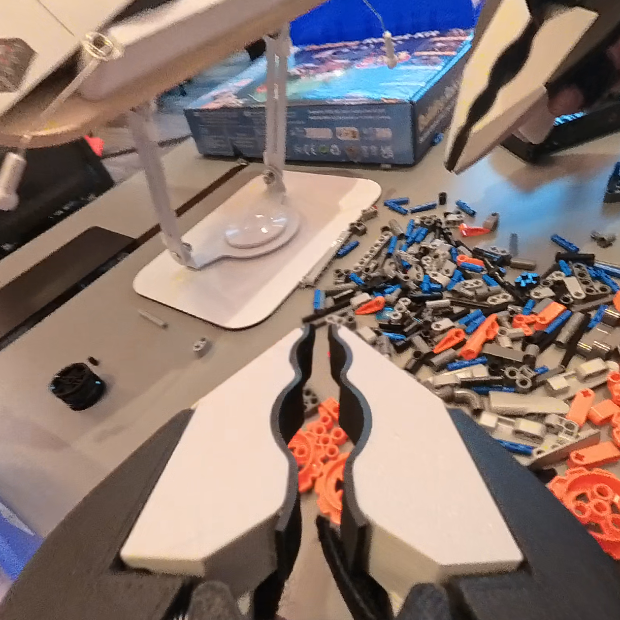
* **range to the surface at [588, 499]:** 16.9 centimeters
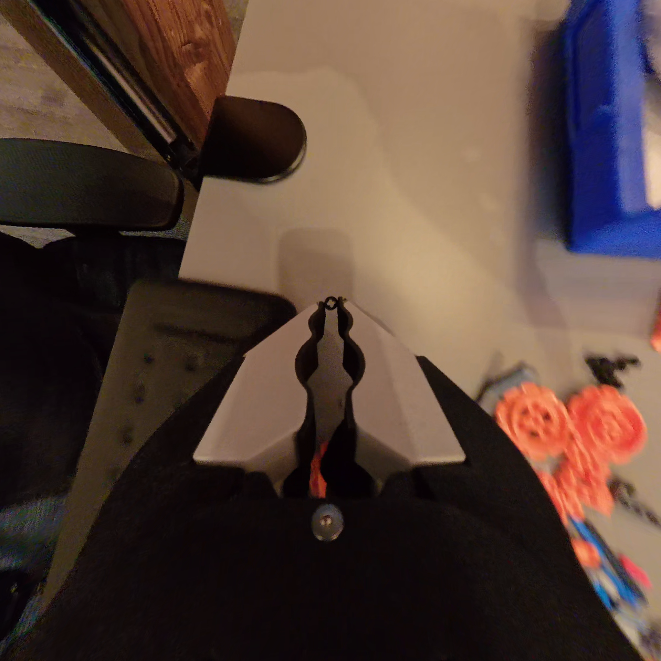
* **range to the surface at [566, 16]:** 20.5 centimeters
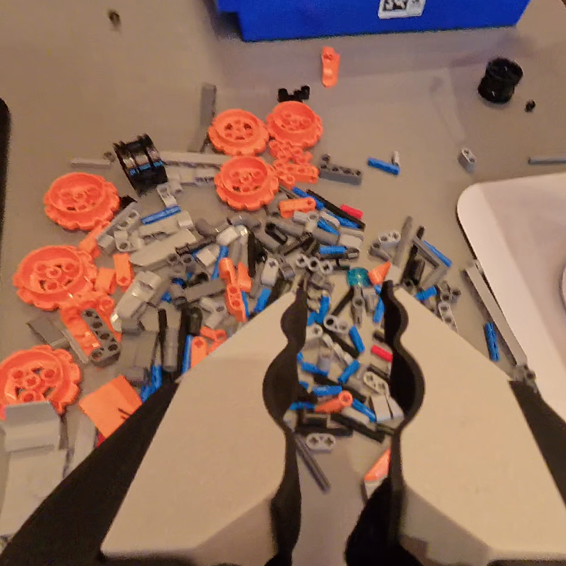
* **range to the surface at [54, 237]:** 29.2 centimeters
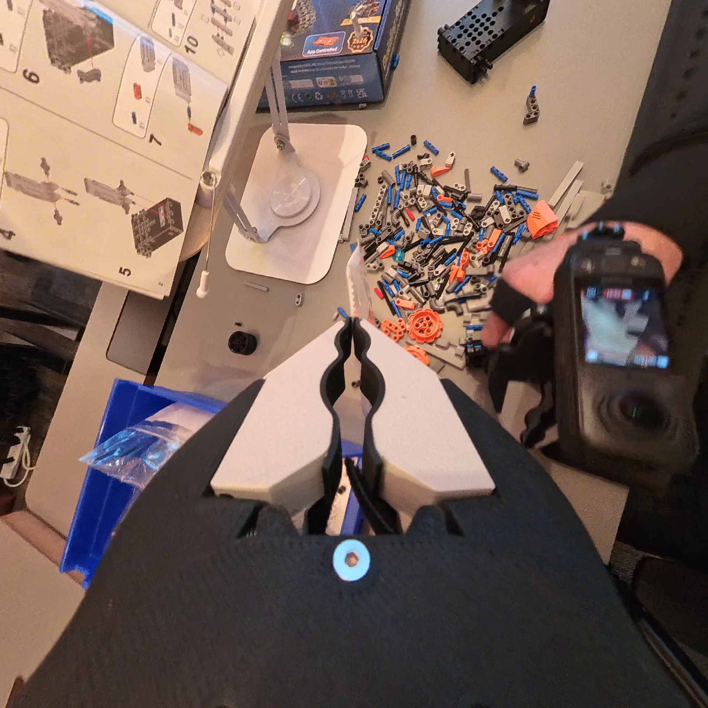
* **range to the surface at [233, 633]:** 4.2 centimeters
